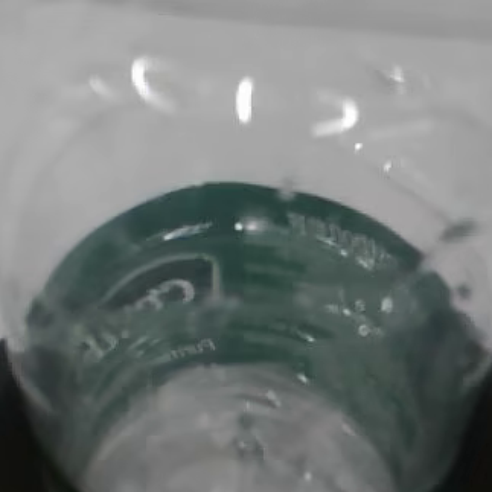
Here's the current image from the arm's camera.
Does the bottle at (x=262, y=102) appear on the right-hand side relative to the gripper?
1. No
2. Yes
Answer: 2. Yes
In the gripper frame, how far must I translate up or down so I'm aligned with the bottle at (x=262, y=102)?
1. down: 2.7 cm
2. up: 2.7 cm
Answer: 1. down: 2.7 cm
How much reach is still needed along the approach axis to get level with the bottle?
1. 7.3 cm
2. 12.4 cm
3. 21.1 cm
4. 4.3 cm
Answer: 3. 21.1 cm
